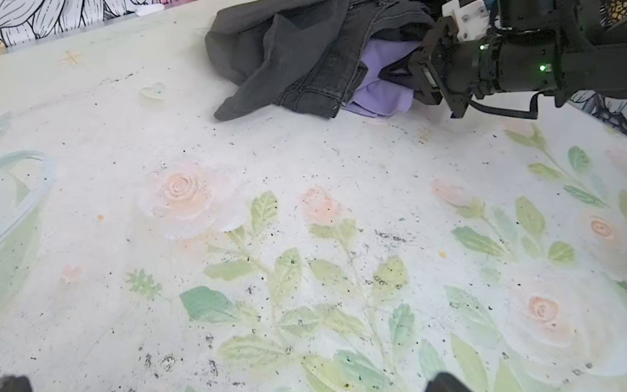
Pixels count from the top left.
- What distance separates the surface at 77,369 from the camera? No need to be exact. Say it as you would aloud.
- thirty centimetres
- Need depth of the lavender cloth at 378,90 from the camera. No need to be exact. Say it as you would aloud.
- fifty-seven centimetres
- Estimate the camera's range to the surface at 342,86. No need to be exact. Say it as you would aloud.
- fifty-two centimetres
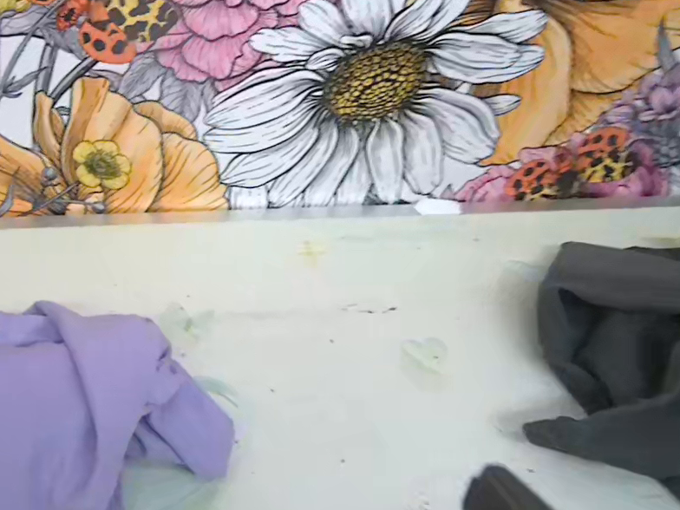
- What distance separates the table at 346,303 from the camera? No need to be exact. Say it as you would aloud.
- fifty-four centimetres
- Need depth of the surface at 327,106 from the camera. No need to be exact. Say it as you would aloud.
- sixty centimetres
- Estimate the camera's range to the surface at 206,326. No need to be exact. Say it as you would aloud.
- forty-nine centimetres
